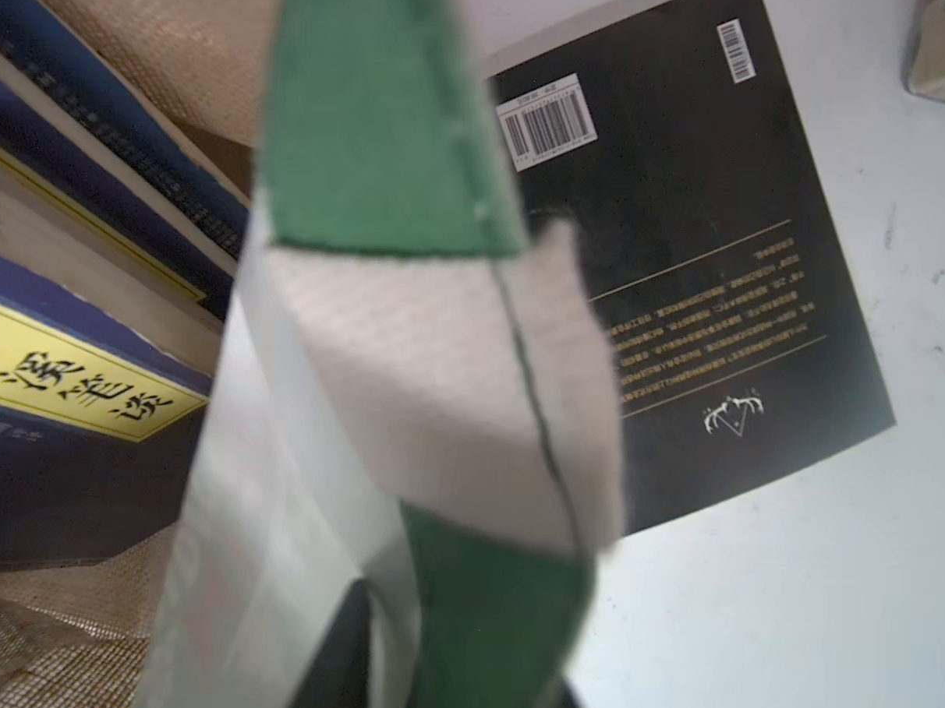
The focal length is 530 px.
Q: Assume the gripper stays where it is. Does the book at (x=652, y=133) need to move right to align with it?
A: no
Q: hey, is the gripper to the right of the barcode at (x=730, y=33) right now?
A: no
Q: In the direction the gripper is pointing, would moving 9.5 centimeters take the fingertips beyond the book?
A: no
Q: Would the gripper's fingertips pass the barcode on a forward move of 50 centimeters?
A: yes
